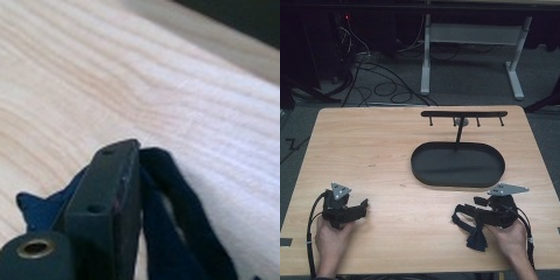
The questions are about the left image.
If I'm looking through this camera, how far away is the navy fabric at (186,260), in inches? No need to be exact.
4in
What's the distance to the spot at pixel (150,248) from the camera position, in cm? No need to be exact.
12cm
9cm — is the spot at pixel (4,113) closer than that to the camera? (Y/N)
N
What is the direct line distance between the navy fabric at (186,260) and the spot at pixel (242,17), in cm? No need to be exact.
10cm
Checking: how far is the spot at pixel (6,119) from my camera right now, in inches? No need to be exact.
7in
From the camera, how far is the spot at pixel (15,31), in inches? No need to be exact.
8in
